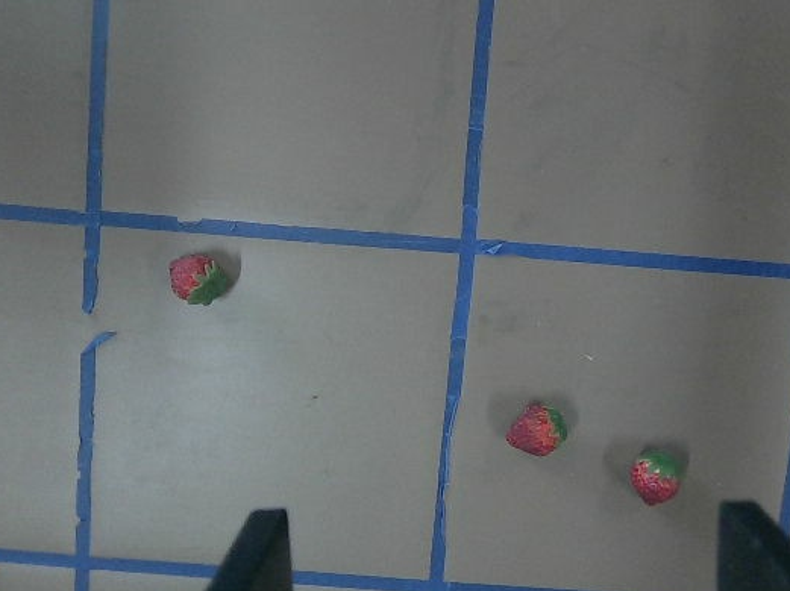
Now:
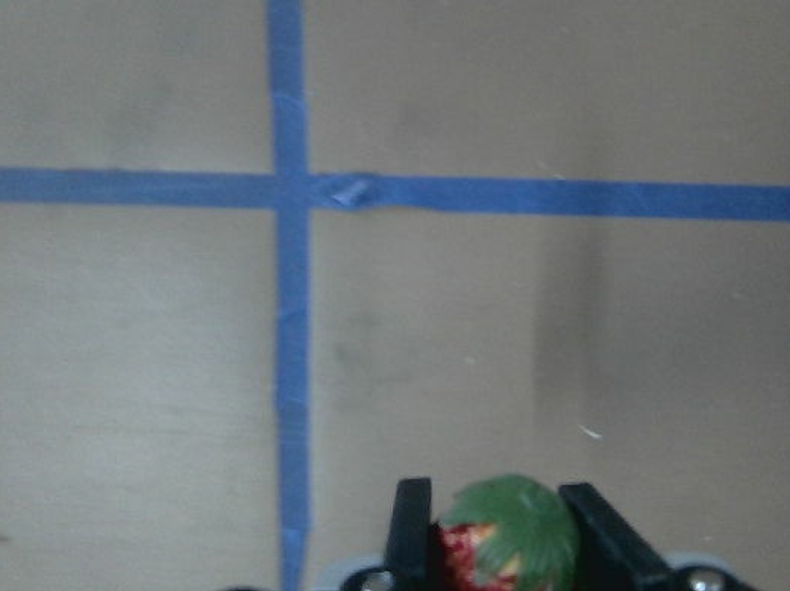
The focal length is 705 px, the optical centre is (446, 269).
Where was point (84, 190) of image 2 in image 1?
[376, 241]
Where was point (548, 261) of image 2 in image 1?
[576, 282]
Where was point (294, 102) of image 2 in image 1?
[472, 208]
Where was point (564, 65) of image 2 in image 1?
[588, 200]
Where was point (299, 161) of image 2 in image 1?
[472, 234]
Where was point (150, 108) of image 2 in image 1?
[409, 207]
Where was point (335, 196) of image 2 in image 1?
[487, 249]
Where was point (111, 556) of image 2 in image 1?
[371, 406]
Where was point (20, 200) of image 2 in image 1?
[346, 244]
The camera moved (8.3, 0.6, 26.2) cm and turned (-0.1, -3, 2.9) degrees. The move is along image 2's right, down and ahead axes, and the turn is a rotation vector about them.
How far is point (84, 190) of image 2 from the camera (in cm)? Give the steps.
In image 1: (376, 241)
Lens distortion: small
Corrected for the turn = (376, 241) rotated by (0.1, 3, -2.9) degrees = (412, 243)
Parallax in x = 412 - 84 = 328 px
Pixels from centre = 412 - 446 = -34 px
Depth = (focal length * move right - pixels from centre * move ahead) / parallax = (705 * 8.3 - (-34) * 26.2) / 328 = (5851.5 - (-890.8)) / 328 = 6742.3 / 328 = 20.6 cm
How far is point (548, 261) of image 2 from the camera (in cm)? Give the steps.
In image 1: (576, 282)
Lens distortion: small
Corrected for the turn = (576, 282) rotated by (0.1, 3, -2.9) degrees = (615, 273)
Parallax in x = 615 - 548 = 67 px
Pixels from centre = 615 - 446 = 169 px
Depth = (focal length * move right - pixels from centre * move ahead) / parallax = (705 * 8.3 - 169 * 26.2) / 67 = (5851.5 - 4427.8) / 67 = 1423.7 / 67 = 21.2 cm
